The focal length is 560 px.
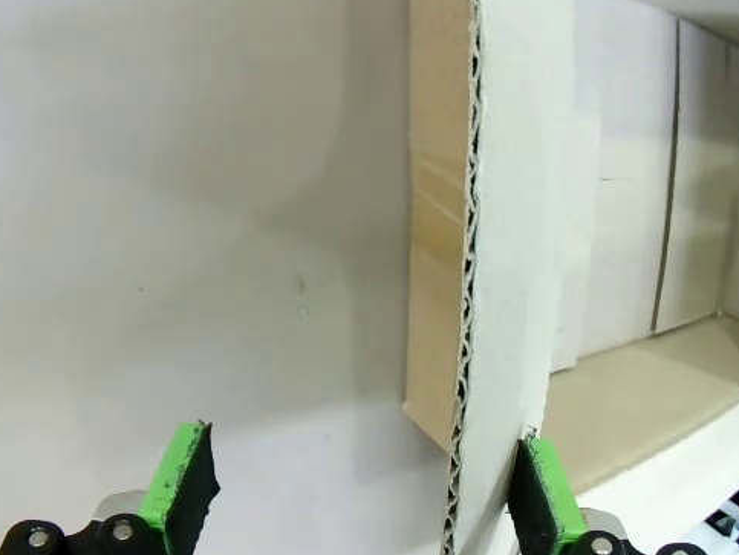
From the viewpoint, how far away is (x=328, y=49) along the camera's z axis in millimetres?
236

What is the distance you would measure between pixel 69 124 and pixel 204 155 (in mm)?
59

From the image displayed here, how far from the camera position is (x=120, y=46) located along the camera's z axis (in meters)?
0.197

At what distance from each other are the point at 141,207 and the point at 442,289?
0.139 metres

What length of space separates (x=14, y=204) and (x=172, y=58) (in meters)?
0.089

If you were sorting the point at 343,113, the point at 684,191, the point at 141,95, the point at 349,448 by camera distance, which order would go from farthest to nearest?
the point at 684,191
the point at 349,448
the point at 343,113
the point at 141,95

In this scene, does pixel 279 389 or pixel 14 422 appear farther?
pixel 279 389

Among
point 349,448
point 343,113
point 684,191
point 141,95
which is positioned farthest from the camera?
point 684,191

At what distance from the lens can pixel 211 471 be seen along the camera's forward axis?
137 mm

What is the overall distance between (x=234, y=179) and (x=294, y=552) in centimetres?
22.4

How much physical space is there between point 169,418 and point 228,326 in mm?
55

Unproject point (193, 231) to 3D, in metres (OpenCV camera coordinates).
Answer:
(-0.076, -0.020, 0.232)

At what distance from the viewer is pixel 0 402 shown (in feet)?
0.686

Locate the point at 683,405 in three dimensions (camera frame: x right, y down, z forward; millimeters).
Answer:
(196, 76, 300)

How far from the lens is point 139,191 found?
8.55 inches

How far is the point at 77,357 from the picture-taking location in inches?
8.74

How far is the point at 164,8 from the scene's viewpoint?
200mm

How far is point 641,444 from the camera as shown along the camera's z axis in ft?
0.876

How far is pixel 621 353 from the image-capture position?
1.208 feet

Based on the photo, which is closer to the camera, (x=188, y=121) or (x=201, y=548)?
(x=188, y=121)

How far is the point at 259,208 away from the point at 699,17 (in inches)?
12.95

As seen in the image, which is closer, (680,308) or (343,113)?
(343,113)

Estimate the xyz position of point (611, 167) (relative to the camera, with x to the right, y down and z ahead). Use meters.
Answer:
(0.155, -0.071, 0.328)
